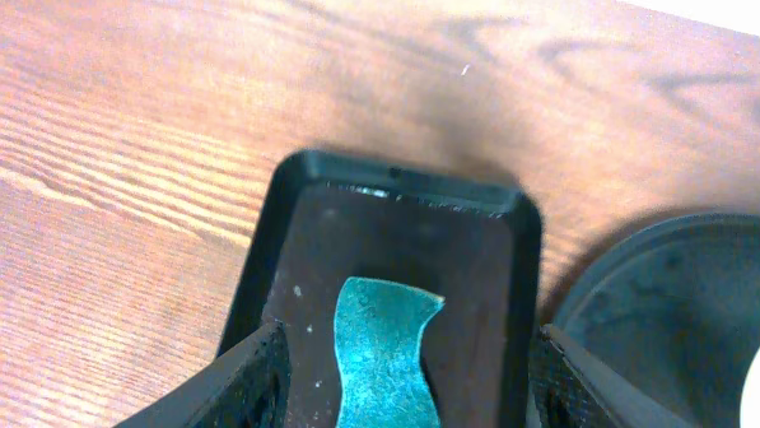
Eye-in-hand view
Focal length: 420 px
### Distance check: which is closer to the gripper's fingertips, the round tray at (677, 302) or the green sponge at (386, 308)?
the green sponge

### The gripper should back off from the wet rectangular black tray at (363, 218); which way should it move sideways?
right

### Does the wet rectangular black tray at (363, 218) need to move down or up in the image so that it reaches the green sponge at (386, 308)?
down

